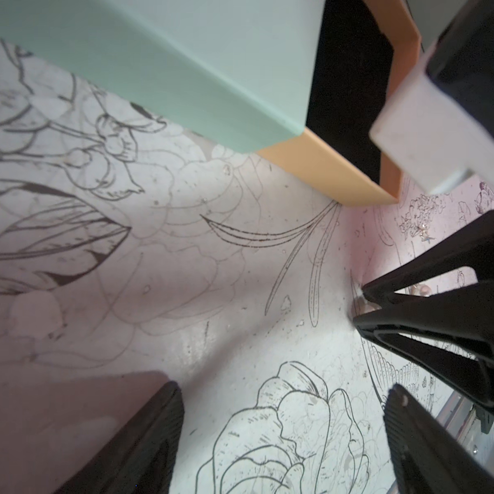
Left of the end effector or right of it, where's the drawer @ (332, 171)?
The answer is right.
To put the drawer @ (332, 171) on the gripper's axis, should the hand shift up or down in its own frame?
Shift up.
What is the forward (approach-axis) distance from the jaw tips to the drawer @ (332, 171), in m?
About 0.053 m along the axis.
